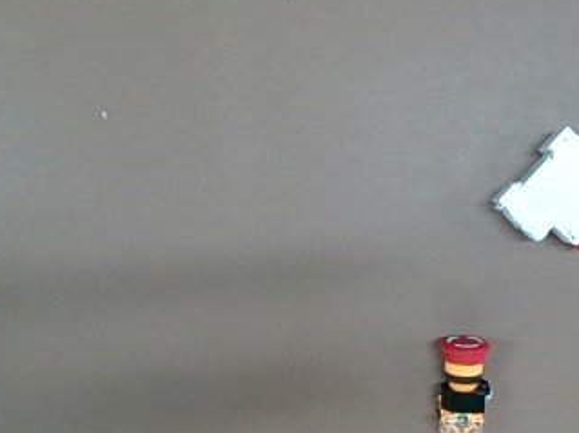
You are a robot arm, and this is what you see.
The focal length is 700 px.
Q1. Is the gap between the camera and the spot at <95, 316> smaller than 100 centimetres? Reply YES or NO.
A1. YES

Q2. Is the gap between the camera and the spot at <278, 31> smaller than 90 centimetres? Reply YES or NO.
A2. YES

Q3. Is the gap between the camera and the spot at <178, 404> smaller than 93 centimetres? Reply YES or NO.
A3. YES

Q4. Is the gap between the camera and the spot at <93, 33> smaller than 83 centimetres? Reply YES or NO.
A4. YES

Q5. Is the gap between the camera and the spot at <336, 105> smaller than 30 centimetres? Reply YES or NO.
A5. NO

